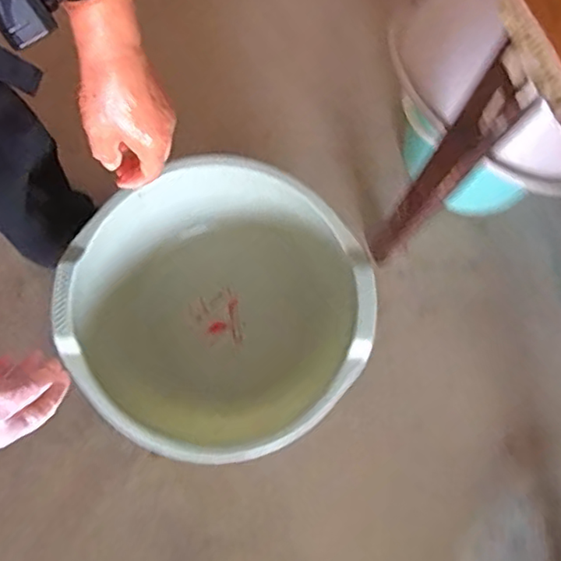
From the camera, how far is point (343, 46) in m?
1.20

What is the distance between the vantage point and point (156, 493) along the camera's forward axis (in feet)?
3.07

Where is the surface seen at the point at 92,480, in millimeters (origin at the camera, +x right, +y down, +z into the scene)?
(-303, 322, 950)

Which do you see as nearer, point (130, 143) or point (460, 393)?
point (130, 143)

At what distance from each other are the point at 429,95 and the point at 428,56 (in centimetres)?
6.6

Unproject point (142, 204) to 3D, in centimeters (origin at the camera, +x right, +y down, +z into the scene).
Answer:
(-20.2, -11.1, 86.1)

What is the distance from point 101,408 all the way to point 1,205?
0.30 metres

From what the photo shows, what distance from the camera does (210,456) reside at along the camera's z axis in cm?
78.8

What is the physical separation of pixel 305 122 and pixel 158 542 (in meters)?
0.81

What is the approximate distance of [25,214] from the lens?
79.6 cm

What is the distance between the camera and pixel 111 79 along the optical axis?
1.353 feet

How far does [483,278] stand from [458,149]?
0.44 m

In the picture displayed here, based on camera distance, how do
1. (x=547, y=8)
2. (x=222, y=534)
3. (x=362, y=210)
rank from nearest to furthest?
(x=547, y=8), (x=222, y=534), (x=362, y=210)

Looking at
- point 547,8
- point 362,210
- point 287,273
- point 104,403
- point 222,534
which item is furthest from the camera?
point 362,210

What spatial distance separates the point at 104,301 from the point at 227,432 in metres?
0.29

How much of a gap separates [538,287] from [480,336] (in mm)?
139

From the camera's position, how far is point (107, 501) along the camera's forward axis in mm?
941

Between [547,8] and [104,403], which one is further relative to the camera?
[104,403]

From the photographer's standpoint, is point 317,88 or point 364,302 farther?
point 317,88

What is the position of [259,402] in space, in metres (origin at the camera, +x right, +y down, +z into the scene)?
(-0.034, 0.196, 0.947)

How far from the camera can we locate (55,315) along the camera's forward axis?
31.29 inches

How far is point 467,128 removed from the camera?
62.9 cm

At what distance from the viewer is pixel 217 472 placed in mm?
898
